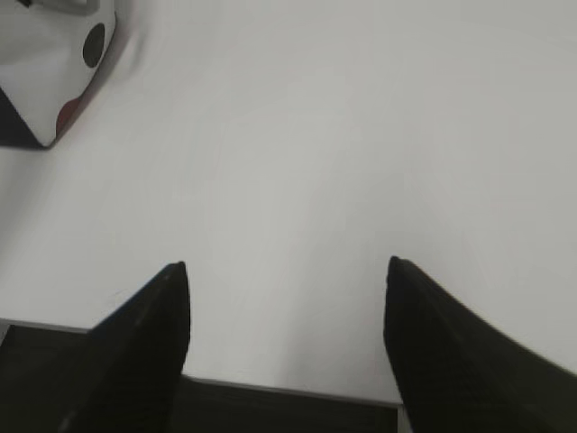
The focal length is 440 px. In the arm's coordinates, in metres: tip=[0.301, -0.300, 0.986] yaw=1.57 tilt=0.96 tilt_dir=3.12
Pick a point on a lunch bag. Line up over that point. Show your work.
Lunch bag: at (45, 73)
Going straight down, the gripper lands at: (272, 395)
Error right in the picture ≈ -0.214 m
Error up in the picture ≈ 0.280 m
Picture right, in the arm's axes = (cos(yaw), sin(yaw)) = (cos(1.57), sin(1.57)) = (0.001, 1.000)
Picture up, in the arm's axes = (-sin(yaw), cos(yaw)) = (-1.000, 0.001)
Move = error right × picture right + error up × picture up = -0.214 × (0.001, 1.000) + 0.280 × (-1.000, 0.001) = (-0.280, -0.214) m
Target = tip + move = (0.301, -0.300) + (-0.280, -0.214) = (0.021, -0.514) m
Distance to move = √((-0.280)² + (-0.214)²) = 0.352 m
Lined up to begin with (within 0.02 m)? 0.352 ≥ 0.02, so no
